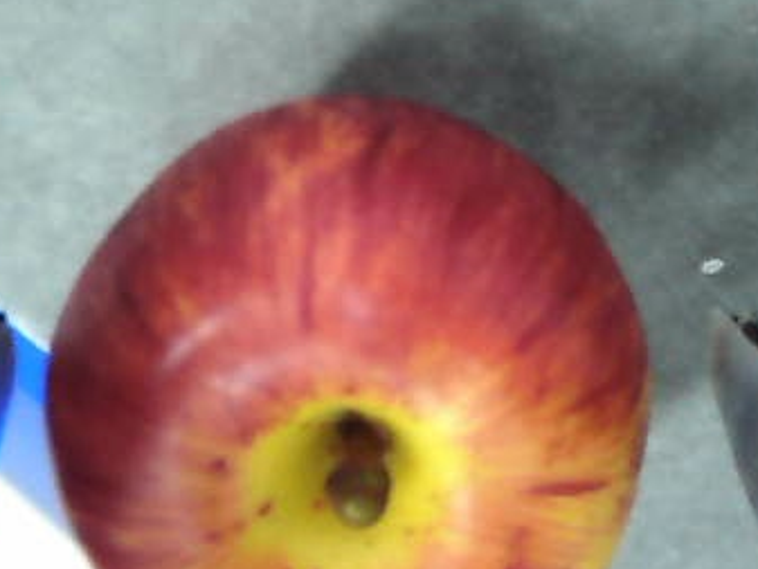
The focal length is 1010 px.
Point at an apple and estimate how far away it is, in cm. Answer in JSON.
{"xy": [352, 367], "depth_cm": 10.2}
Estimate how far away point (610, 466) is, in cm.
10.9
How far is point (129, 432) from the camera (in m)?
0.10
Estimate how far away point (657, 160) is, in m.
0.16
